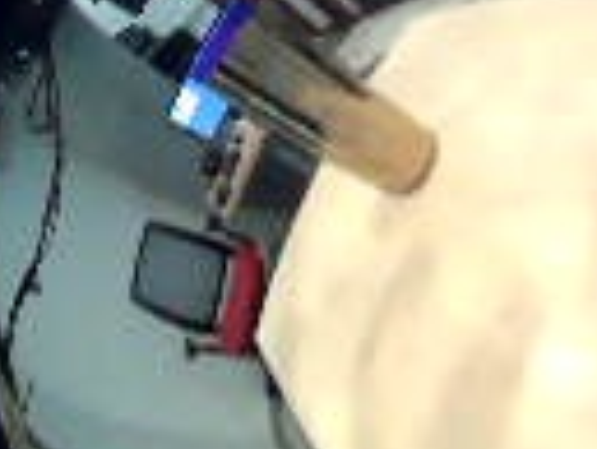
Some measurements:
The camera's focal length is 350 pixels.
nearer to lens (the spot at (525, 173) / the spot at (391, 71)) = spot at (525, 173)
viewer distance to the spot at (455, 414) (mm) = 294
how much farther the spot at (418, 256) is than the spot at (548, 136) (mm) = 118
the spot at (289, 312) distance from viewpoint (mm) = 703
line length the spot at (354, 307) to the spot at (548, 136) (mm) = 338
